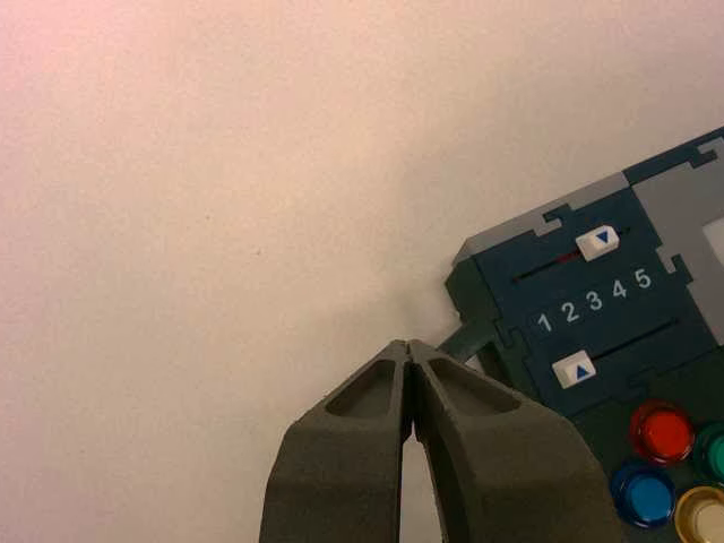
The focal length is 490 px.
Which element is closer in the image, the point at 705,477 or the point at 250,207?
the point at 705,477

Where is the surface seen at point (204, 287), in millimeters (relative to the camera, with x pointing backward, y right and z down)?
(-376, -120, 12)

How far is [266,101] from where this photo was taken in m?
0.40

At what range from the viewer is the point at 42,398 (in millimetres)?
374

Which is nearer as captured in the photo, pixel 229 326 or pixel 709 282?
pixel 709 282

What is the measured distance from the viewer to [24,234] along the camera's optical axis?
39.7cm

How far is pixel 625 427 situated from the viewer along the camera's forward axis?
253mm

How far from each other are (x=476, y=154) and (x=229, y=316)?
22.5cm

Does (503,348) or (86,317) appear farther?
(86,317)

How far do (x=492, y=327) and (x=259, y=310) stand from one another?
179 millimetres

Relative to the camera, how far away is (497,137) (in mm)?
375

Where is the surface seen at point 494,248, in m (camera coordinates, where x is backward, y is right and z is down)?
(-0.274, 0.075, -0.013)

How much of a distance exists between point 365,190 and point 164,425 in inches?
9.08

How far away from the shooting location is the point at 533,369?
0.26 meters

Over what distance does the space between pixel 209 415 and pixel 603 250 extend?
0.29m

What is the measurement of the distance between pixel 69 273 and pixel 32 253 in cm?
3.7

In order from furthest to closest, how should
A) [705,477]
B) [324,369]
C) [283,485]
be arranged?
[324,369] → [705,477] → [283,485]

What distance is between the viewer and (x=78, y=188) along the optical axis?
399 millimetres

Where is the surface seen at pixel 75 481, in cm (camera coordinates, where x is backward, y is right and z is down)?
(-36.1, -21.0, 15.4)

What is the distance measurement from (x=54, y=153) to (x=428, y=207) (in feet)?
1.01

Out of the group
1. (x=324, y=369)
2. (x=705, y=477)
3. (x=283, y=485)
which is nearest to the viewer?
(x=283, y=485)

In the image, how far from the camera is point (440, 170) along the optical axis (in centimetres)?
37.5

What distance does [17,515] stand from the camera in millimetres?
361
